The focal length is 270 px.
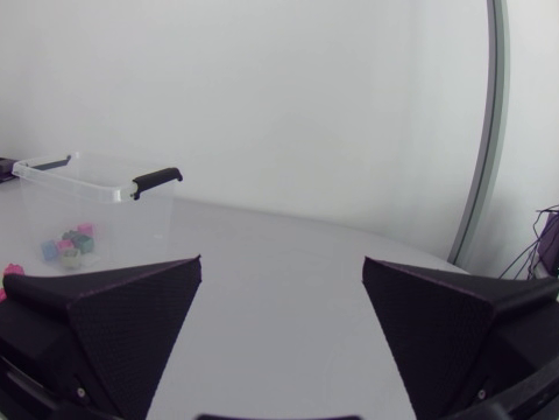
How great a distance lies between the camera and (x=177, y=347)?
0.904 feet

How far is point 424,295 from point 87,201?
0.32m

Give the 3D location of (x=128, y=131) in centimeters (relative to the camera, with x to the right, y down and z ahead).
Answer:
(-49.0, -24.8, 73.1)

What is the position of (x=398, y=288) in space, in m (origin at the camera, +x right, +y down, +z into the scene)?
(0.037, 0.025, 0.075)

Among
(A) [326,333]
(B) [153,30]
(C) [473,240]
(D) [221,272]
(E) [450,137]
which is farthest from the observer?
(E) [450,137]

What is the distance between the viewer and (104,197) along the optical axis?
24.1 centimetres

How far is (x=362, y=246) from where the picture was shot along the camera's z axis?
661 millimetres

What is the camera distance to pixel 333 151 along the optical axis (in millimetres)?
756

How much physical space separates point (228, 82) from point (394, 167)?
56.5cm

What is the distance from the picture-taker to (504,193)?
78.4 cm

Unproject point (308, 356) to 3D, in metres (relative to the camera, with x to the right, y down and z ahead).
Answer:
(0.035, 0.186, 0.299)

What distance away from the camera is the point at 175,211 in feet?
2.26

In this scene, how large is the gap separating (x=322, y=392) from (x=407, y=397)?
0.347ft

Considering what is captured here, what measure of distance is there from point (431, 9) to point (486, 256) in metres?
1.00

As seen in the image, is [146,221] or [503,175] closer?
[146,221]

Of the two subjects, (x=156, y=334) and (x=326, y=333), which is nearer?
(x=156, y=334)

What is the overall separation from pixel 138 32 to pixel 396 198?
40.05 inches

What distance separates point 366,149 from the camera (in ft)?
2.48

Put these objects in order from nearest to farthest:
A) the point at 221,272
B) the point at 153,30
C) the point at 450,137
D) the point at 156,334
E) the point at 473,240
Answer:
the point at 156,334 < the point at 221,272 < the point at 473,240 < the point at 153,30 < the point at 450,137

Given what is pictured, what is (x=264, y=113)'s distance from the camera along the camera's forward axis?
0.72m

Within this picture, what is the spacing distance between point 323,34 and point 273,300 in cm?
71.3

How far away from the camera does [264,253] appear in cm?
55.4

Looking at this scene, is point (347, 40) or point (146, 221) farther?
point (347, 40)
